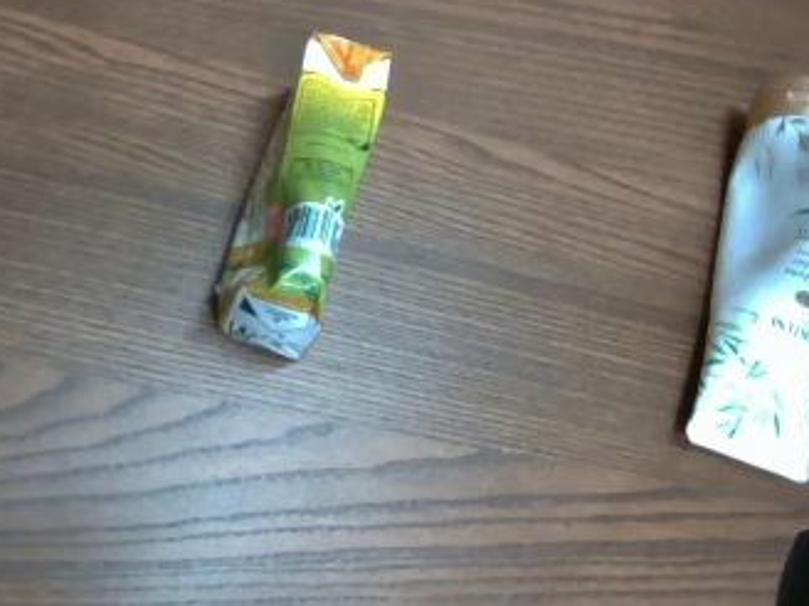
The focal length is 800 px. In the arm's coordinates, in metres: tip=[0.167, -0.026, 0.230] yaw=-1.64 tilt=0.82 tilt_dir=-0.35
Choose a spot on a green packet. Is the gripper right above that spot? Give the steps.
Green packet: at (272, 291)
Going straight down, the gripper lands at: (160, 562)
Offset right in the image ≈ 0.030 m
Offset up in the image ≈ 0.100 m
Image right, in the arm's axes = (cos(yaw), sin(yaw)) = (cos(-1.64), sin(-1.64)) = (-0.069, -0.998)
Image up, in the arm's axes = (-sin(yaw), cos(yaw)) = (0.998, -0.069)
Move = offset right * image right + offset up * image up = 0.030 * (-0.069, -0.998) + 0.100 * (0.998, -0.069) = (0.098, -0.037) m
Target = tip + move = (0.167, -0.026) + (0.098, -0.037) = (0.265, -0.063) m
Distance to move = sqrt(0.098^2 + (-0.037)^2) = 0.105 m
Lined up (within 0.02 m)? 0.105 >= 0.02, so no
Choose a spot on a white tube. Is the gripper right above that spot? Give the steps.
White tube: at (753, 410)
Going straight down, the gripper lands at: (160, 562)
Offset right in the image ≈ 0.276 m
Offset up in the image ≈ 0.073 m
Image right, in the arm's axes = (cos(yaw), sin(yaw)) = (cos(-1.64), sin(-1.64)) = (-0.069, -0.998)
Image up, in the arm's axes = (-sin(yaw), cos(yaw)) = (0.998, -0.069)
Move = offset right * image right + offset up * image up = 0.276 * (-0.069, -0.998) + 0.073 * (0.998, -0.069) = (0.054, -0.280) m
Target = tip + move = (0.167, -0.026) + (0.054, -0.280) = (0.221, -0.306) m
Distance to move = sqrt(0.054^2 + (-0.280)^2) = 0.285 m
Lined up (within 0.02 m)? 0.285 >= 0.02, so no
